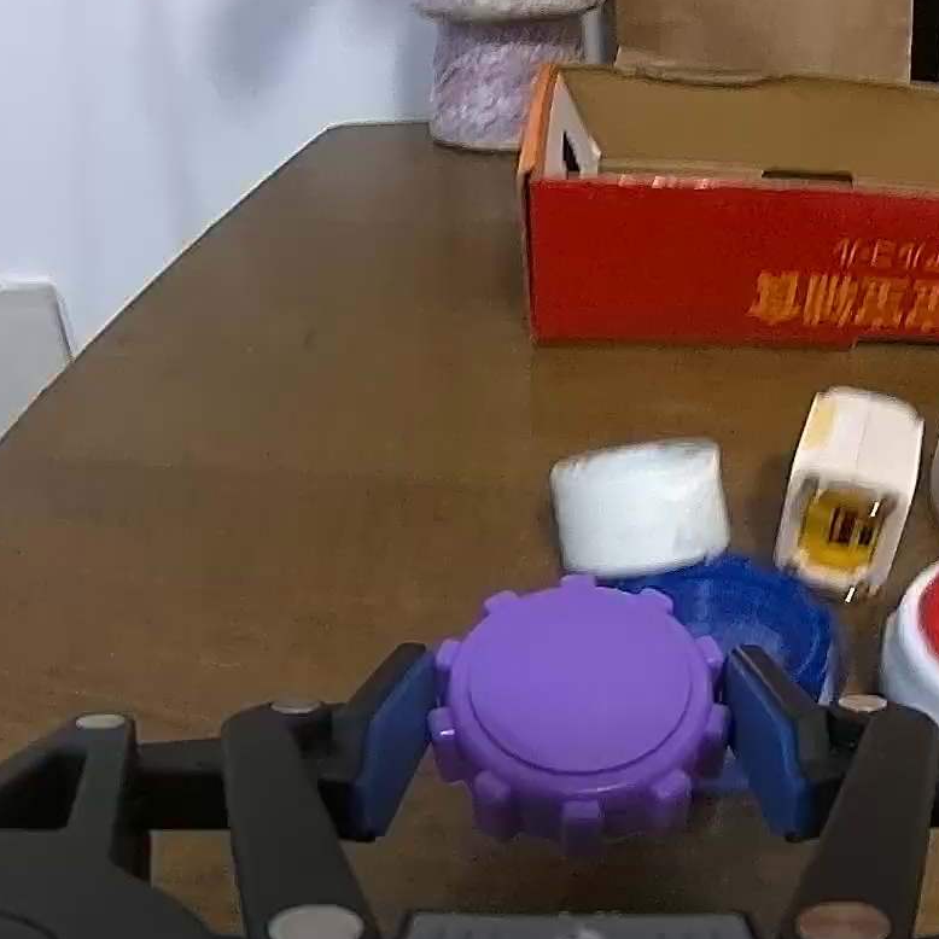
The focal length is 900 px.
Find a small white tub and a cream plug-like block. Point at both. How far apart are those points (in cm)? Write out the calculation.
Small white tub: at (641, 502), depth ≈ 22.1 cm
Cream plug-like block: at (852, 502), depth ≈ 22.5 cm
Difference across the image ≈ 5.5 cm
Depth difference = 22.5 - 22.1 = 0.4 cm
Distance = sqrt(difference across the image^2 + depth difference^2) = sqrt(5.5^2 + 0.4^2) = 5.5 cm
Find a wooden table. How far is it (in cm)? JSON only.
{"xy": [299, 410], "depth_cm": 31.9}
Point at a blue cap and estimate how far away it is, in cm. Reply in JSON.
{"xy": [764, 622], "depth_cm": 20.6}
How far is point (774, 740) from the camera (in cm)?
11.6
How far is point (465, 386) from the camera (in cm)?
33.2
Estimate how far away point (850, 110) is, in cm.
51.0
